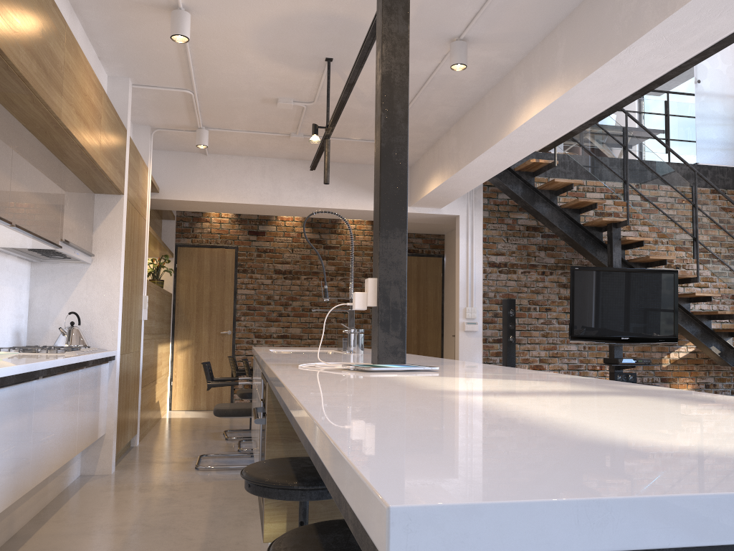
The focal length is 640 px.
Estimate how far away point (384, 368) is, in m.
1.877
